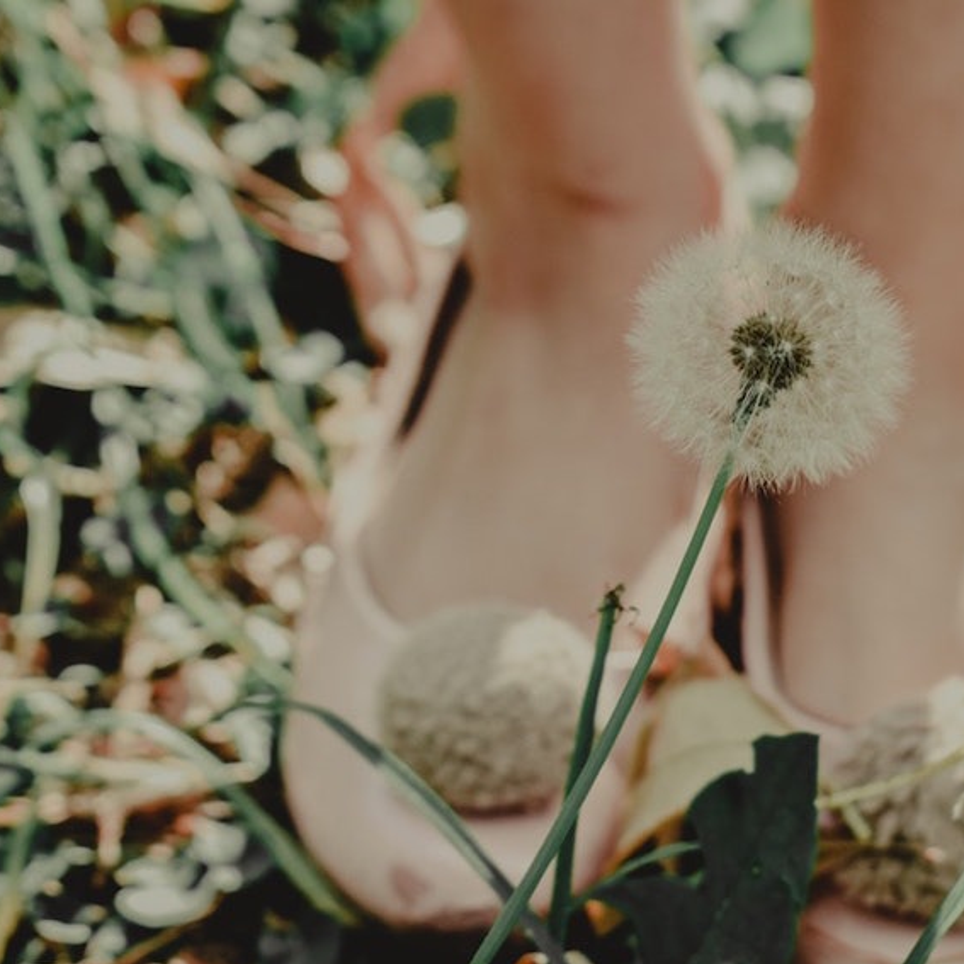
Does the pink shoe at (349, 689) fall at a range of less than 20cm from the camera? Reply YES or NO.
=> NO
Does the dandelion seed at (769, 351) fall at a range of less than 20cm from the camera? Reply YES or NO.
=> NO
Does point (791, 646) fall at a range of less than 32cm from the camera? Reply YES or NO.
=> NO
Does point (788, 825) fall at a range of less than 70cm from the camera? Reply YES or NO.
=> YES
Does point (652, 172) fall at a range of less than 33cm from the camera? Reply YES or NO.
=> NO
Does point (531, 233) fall at a range of less than 30cm from the camera? Reply YES or NO.
=> NO
What is the true 3D distance from the dandelion seed at (769, 351) to the pink shoe at (349, 689)? [cm]
=> Around 20.1cm.
So how far is point (791, 646) from point (652, 172)? [cm]
=> Looks like 12.5cm.
